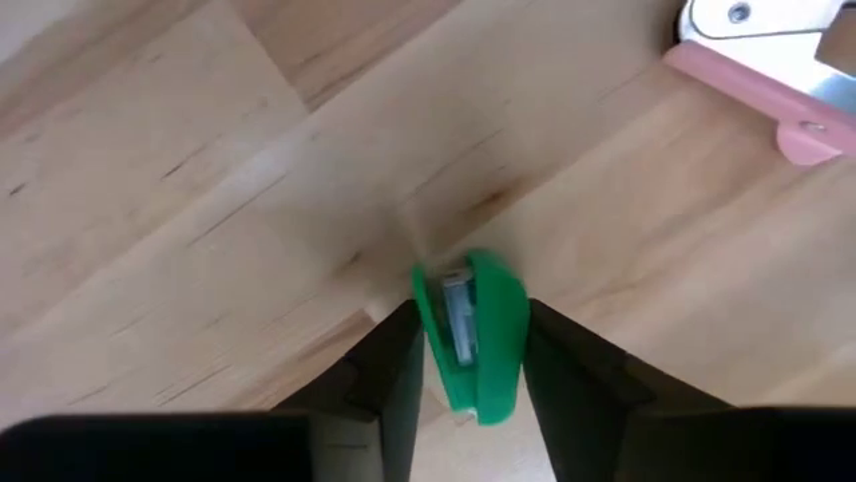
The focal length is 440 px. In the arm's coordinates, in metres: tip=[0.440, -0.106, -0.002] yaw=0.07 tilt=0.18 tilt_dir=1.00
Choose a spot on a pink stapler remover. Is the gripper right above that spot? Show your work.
Pink stapler remover: at (751, 40)
Going straight down, the gripper lands at: (477, 315)
Gap right in the image ~ 0.054 m
Gap up in the image ~ 0.063 m
Image right, in the arm's axes = (cos(yaw), sin(yaw)) = (cos(0.07), sin(0.07)) = (0.998, 0.070)
Image up, in the arm's axes = (-sin(yaw), cos(yaw)) = (-0.070, 0.998)
Move = gap right * image right + gap up * image up = 0.054 * (0.998, 0.070) + 0.063 * (-0.070, 0.998) = (0.049, 0.067) m
New position = tip + move = (0.440, -0.106) + (0.049, 0.067) = (0.489, -0.039) m
Length of the move = sqrt(0.049**2 + 0.067**2) = 0.083 m
Lined up (within 0.02 m)? 0.083 >= 0.02, so no
